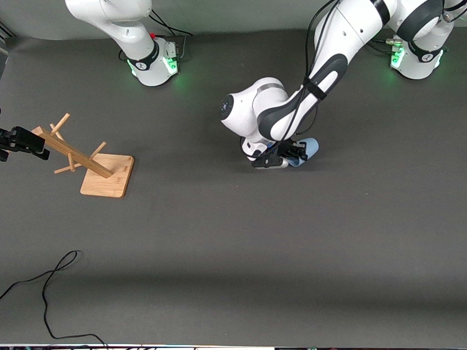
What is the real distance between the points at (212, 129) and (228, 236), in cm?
41.0
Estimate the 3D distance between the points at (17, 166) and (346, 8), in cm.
125.6
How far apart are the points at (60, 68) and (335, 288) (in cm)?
138.9
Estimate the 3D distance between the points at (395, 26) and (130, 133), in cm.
96.6
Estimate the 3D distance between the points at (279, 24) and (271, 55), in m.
0.149
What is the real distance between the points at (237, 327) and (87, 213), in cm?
64.1
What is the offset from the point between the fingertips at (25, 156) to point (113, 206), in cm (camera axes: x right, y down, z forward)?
-3.4, 14.8, 42.6
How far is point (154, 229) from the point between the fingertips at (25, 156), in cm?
46.2
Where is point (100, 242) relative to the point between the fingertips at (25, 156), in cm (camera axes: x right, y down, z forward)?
-5.5, 26.3, 38.3
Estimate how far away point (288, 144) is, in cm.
94.7
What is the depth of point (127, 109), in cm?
123.5
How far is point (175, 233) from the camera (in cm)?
105.5
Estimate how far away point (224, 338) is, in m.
0.942
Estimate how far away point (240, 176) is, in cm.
112.0
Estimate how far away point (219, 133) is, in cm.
118.1
